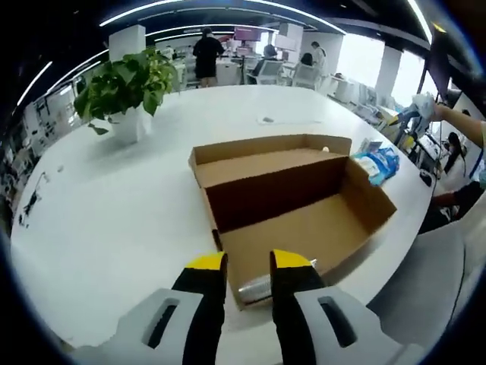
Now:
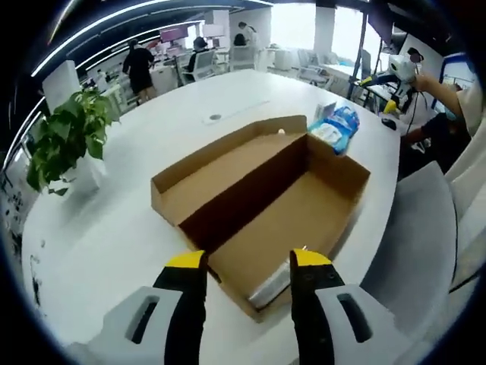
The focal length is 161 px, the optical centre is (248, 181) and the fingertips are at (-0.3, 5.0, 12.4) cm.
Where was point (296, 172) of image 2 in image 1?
[329, 191]
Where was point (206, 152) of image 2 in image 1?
[252, 143]
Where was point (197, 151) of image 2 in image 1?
[243, 140]
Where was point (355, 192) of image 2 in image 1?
[377, 224]
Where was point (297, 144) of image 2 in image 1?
[336, 162]
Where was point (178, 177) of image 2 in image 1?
[219, 157]
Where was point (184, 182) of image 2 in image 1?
[223, 162]
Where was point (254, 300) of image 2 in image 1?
[243, 293]
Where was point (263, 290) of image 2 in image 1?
[254, 287]
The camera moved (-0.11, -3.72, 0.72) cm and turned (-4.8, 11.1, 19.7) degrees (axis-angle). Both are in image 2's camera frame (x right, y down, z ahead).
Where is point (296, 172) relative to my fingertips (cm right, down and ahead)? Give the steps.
Same point in image 1: (329, 191)
Lens distortion: too large to triangulate
Depth ≈ 34.1 cm
Right of the camera ≈ 10.4 cm
Down from the camera ≈ -1.8 cm
From the fingertips = (right, down, depth) - fingertips = (10.4, -1.8, 34.1) - (-0.3, 5.0, 12.4) = (10.7, -6.8, 21.7) cm
Is that point where the fingertips would close? no
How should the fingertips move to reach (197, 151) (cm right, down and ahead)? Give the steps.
Same point in image 1: (243, 140)
Lens distortion: small
With the camera's turn undone = (243, 140) rotated by (4.8, -11.1, -19.7) degrees = (194, 134)
Disparity in y = 134 - 151 = -17 px
Pixels from centre = 134 - 181 = -47 px
Depth = (focal length × move down - pixels from centre × move ahead) / disparity = (161 × (-3.72) - (-47) × 0.72) / (-17) = (-598.92 - (-33.84)) / (-17) = -565.08 / (-17) = 33.2 cm
Right of the camera ≈ -11.3 cm
Down from the camera ≈ -6.4 cm
From the fingertips = (right, down, depth) - fingertips = (-11.3, -6.4, 33.2) - (-0.3, 5.0, 12.4) = (-11.0, -11.4, 20.8) cm
Is that point where the fingertips would close? no
